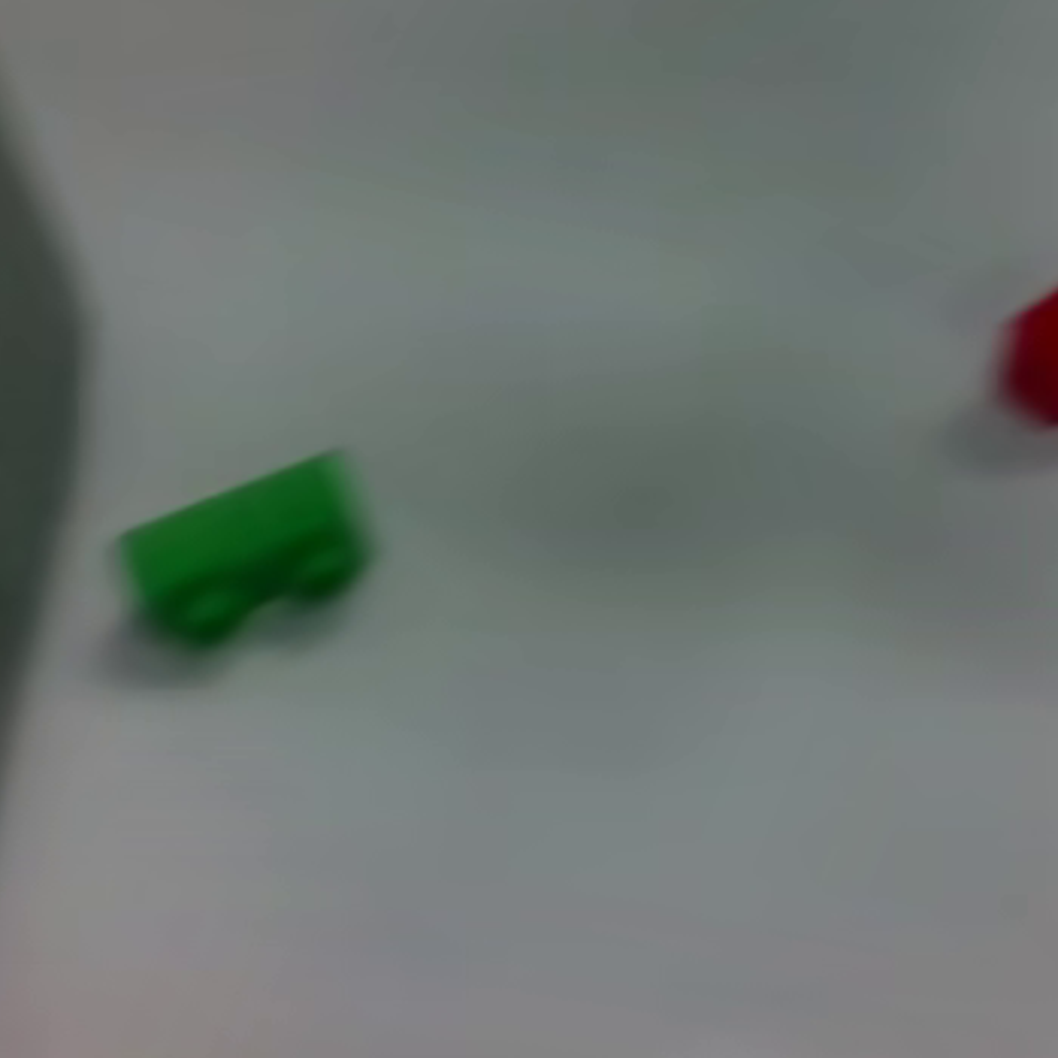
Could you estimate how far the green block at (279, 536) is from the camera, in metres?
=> about 0.236m
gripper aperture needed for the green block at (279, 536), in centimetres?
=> about 1.6cm
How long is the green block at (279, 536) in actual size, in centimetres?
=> about 3.0cm
